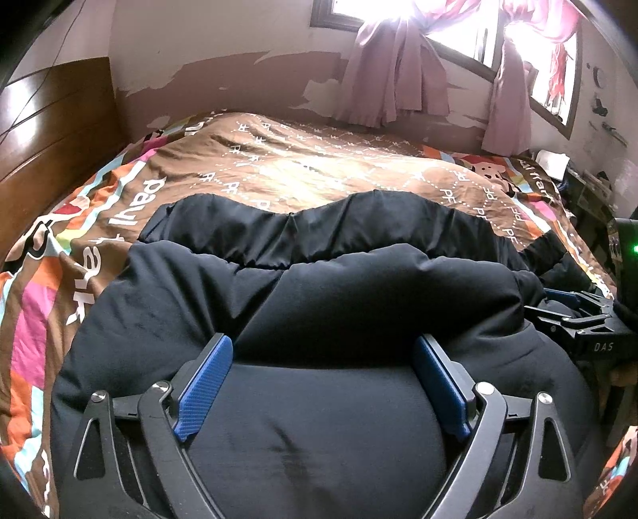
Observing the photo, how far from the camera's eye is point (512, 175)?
0.809m

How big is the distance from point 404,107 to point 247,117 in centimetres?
58.9

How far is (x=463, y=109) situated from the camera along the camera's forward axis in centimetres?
80.7

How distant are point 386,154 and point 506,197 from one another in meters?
0.344

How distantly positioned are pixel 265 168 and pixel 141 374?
1.135 ft

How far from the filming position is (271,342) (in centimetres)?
11.9

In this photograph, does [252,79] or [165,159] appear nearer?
[165,159]

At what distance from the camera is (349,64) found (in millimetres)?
654

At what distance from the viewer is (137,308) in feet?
0.365

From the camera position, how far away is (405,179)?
400mm

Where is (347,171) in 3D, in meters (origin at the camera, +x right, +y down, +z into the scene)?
(0.046, -0.172, 0.407)

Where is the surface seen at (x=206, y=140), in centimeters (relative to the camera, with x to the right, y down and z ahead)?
(-28.3, -31.6, 49.6)

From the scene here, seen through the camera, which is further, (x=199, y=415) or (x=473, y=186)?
(x=473, y=186)

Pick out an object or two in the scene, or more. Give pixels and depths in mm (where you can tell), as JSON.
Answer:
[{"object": "brown patterned bedspread", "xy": [299, 172], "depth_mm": 373}, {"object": "large black padded jacket", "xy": [319, 288]}, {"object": "wooden headboard", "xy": [52, 132]}]

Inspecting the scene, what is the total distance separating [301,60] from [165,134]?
0.566 meters

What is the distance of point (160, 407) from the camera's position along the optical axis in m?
0.055

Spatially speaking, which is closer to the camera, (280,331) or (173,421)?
(173,421)

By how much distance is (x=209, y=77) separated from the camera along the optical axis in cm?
66.0
